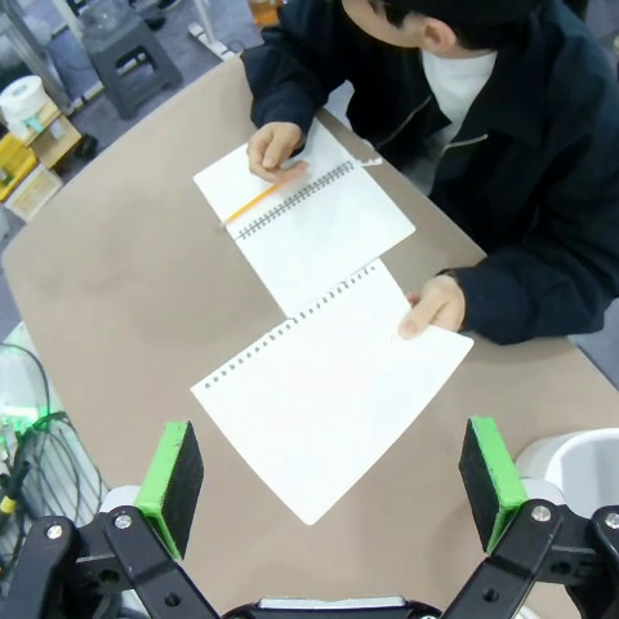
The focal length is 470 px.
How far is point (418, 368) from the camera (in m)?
0.570
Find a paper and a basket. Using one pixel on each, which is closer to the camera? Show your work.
Paper: at (312, 402), depth ≈ 56.8 cm
Basket: at (12, 157), depth ≈ 154.4 cm
Compare the depths: 56.8 < 154.4
Closer to the camera: paper
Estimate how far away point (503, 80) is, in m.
0.465
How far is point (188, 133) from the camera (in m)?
0.741
